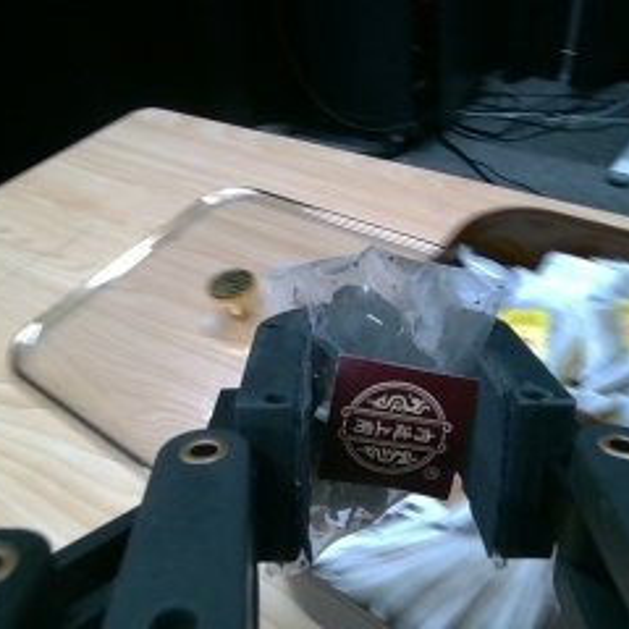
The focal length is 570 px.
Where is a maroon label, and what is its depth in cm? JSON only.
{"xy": [402, 407], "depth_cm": 8.7}
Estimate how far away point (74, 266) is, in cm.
46.8
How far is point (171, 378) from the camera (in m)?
0.364
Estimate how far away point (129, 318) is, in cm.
41.1
